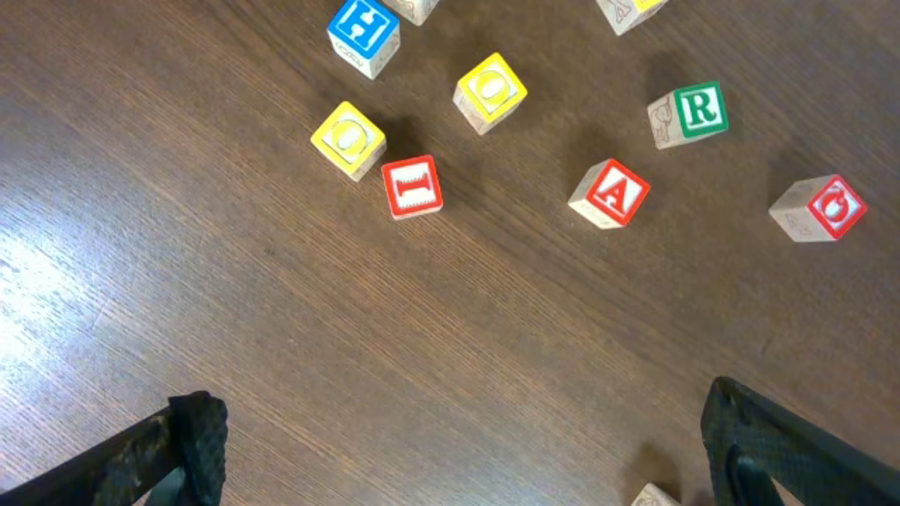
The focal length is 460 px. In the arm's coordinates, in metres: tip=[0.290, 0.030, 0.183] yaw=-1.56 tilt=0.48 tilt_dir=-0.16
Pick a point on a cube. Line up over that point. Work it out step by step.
Cube: pixel (820, 208)
Going straight down, the gripper lands at: (423, 313)
Offset right in the picture ≈ 0.243 m
Offset up in the picture ≈ 0.066 m
Picture right, in the arm's axes = (cos(yaw), sin(yaw)) = (cos(-1.56), sin(-1.56)) = (0.011, -1.000)
Picture up, in the arm's axes = (-sin(yaw), cos(yaw)) = (1.000, 0.011)
Move = offset right * picture right + offset up * picture up = 0.243 * (0.011, -1.000) + 0.066 * (1.000, 0.011) = (0.069, -0.242) m
Goal = tip + move = (0.290, 0.030) + (0.069, -0.242) = (0.359, -0.212) m
Length of the move = sqrt(0.069^2 + (-0.242)^2) = 0.252 m
Lined up to begin with (within 0.02 m)? 0.252 >= 0.02, so no
